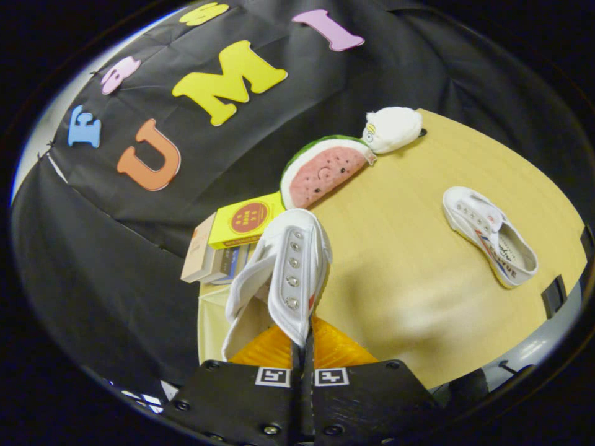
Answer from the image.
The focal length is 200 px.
Please tell me the depth of the surface at (398,124) as seen from the camera. Round it.
=> It's 43 cm away.
closest to cam between the surface at (160,262) and the surface at (307,78)?
=> The surface at (307,78) is closer to the camera.
the camera and the surface at (395,113) more than 30 cm apart? Write 1 for yes and 0 for no.
=> 1
closest to cam between the surface at (259,152) and the surface at (468,253)?
=> It's the surface at (468,253).
Looking at this photo, what's the depth of the surface at (398,166)? Round it.
=> Maybe 50 cm.
